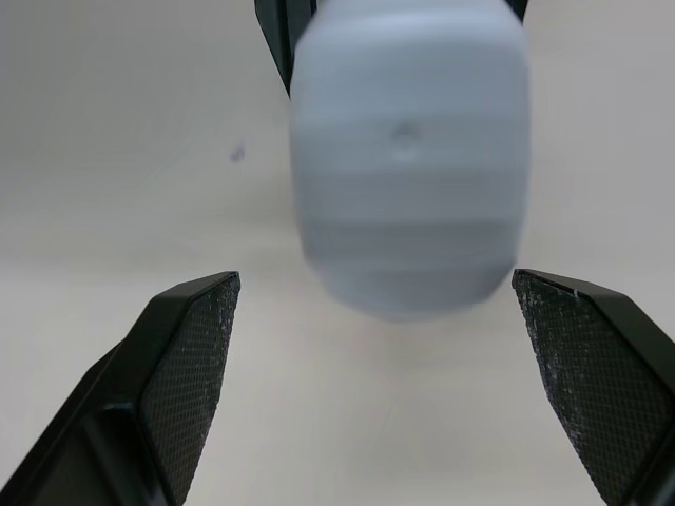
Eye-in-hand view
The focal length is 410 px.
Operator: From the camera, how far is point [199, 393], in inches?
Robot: 2.9 in
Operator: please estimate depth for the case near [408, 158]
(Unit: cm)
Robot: 8.6 cm
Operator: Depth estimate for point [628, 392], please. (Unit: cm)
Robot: 6.3 cm
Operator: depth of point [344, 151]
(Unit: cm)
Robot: 8.8 cm
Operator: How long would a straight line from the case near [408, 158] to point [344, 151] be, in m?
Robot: 0.014 m
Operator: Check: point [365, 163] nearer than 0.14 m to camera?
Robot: Yes
